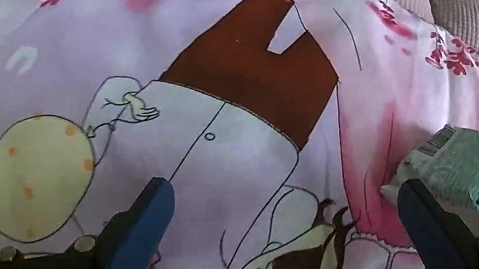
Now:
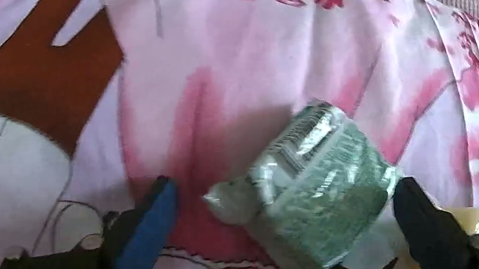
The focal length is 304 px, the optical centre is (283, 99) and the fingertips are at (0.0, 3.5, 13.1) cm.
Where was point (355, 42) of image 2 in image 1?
[474, 103]
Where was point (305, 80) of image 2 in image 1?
[447, 125]
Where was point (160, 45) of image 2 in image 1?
[363, 76]
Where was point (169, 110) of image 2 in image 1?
[373, 128]
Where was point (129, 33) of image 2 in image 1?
[338, 60]
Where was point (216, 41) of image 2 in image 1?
[397, 84]
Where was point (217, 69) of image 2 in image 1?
[400, 105]
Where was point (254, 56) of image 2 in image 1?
[420, 101]
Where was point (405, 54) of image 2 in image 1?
out of view
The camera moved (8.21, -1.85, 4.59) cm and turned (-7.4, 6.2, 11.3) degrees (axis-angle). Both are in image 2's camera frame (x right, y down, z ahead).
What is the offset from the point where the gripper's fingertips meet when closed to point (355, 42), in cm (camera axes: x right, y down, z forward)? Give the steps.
Match in image 1: (474, 103)
Lens distortion: too large to triangulate
Estimated depth: about 17.7 cm
Right of the camera = (x - centre x) * depth / focal length = (355 - 283) * 17.7 / 304 = 4.2 cm
Down from the camera = (y - centre y) * depth / focal length = (42 - 99) * 17.7 / 304 = -3.3 cm
From the fingertips = (right, down, depth) - fingertips = (4.2, -3.3, 17.7) - (0.0, 3.5, 13.1) = (4.2, -6.8, 4.6) cm
Between the fingers? no
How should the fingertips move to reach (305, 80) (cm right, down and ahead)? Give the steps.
Match in image 1: (447, 125)
Lens distortion: too large to triangulate
Estimated depth: about 15.7 cm
Right of the camera = (x - centre x) * depth / focal length = (305 - 283) * 15.7 / 304 = 1.1 cm
Down from the camera = (y - centre y) * depth / focal length = (80 - 99) * 15.7 / 304 = -1.0 cm
From the fingertips = (right, down, depth) - fingertips = (1.1, -1.0, 15.7) - (0.0, 3.5, 13.1) = (1.1, -4.5, 2.6) cm
Between the fingers? no
